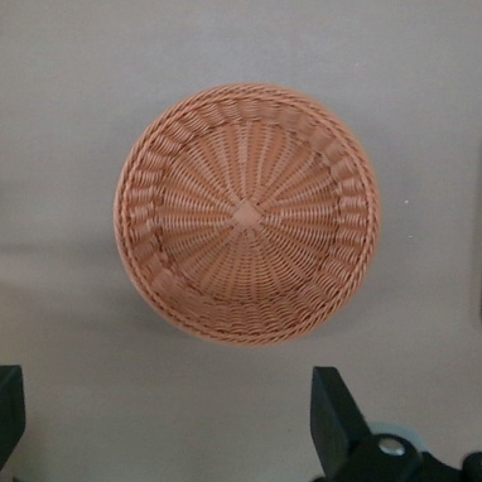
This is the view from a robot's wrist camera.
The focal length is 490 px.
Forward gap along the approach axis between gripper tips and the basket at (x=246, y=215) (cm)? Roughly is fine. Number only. 43
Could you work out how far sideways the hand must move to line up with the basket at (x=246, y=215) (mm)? 61 right
